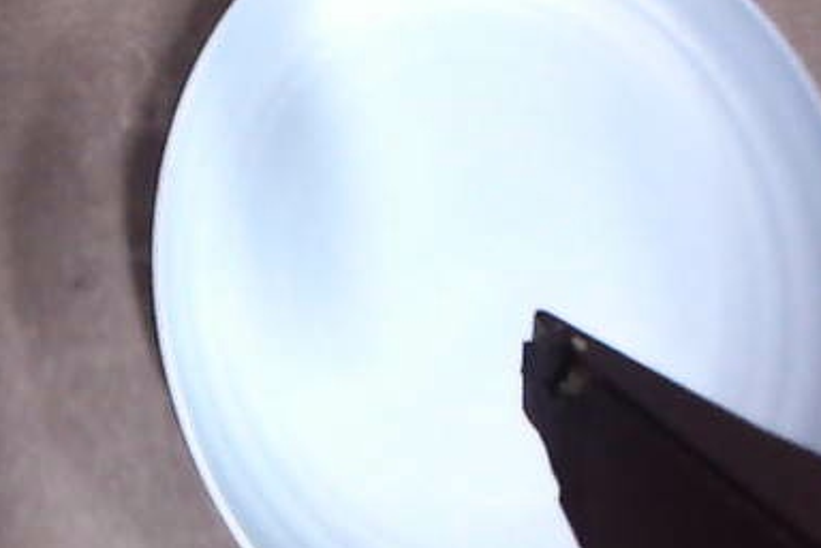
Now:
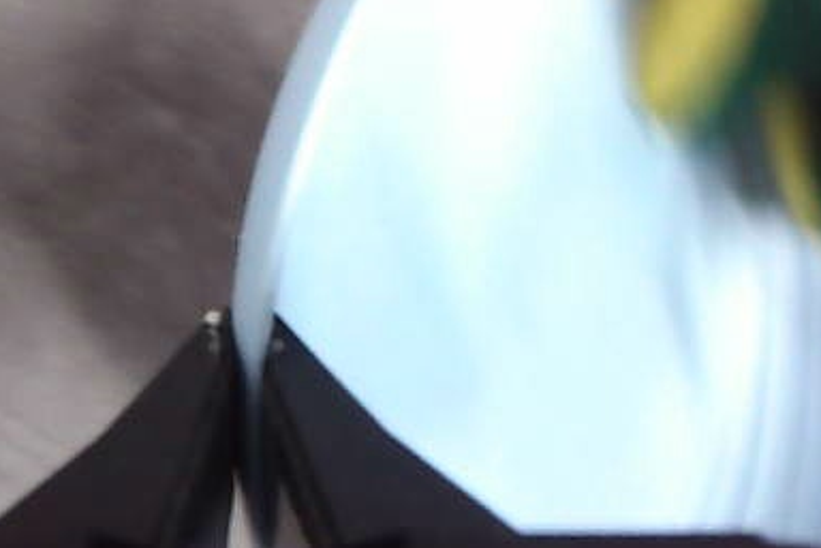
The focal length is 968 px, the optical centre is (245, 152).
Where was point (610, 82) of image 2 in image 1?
out of view
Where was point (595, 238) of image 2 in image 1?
out of view
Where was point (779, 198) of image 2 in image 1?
out of view
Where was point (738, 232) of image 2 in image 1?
out of view
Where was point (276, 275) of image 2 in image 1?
moved
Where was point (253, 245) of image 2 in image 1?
moved
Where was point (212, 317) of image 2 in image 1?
on the gripper
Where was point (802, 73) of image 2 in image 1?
out of view
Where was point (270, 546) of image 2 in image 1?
on the gripper
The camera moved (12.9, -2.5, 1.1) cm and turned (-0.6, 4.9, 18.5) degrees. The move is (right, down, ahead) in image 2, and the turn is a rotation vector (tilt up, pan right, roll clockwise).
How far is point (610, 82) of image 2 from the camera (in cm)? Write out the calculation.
In image 1: out of view, so can't triangulate
Depth ≈ 18.3 cm
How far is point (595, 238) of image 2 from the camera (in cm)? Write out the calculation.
In image 1: out of view, so can't triangulate
Depth ≈ 18.2 cm
